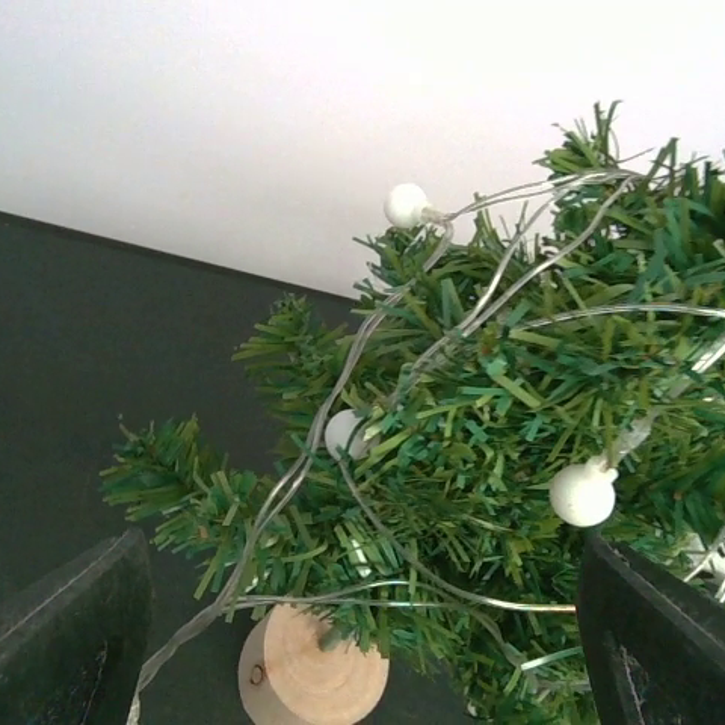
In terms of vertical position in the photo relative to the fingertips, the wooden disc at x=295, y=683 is further down.
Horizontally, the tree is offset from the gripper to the right.
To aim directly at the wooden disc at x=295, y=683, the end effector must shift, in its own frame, down.
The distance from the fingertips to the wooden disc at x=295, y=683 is 11 inches.
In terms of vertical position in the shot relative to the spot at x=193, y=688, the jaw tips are further up.
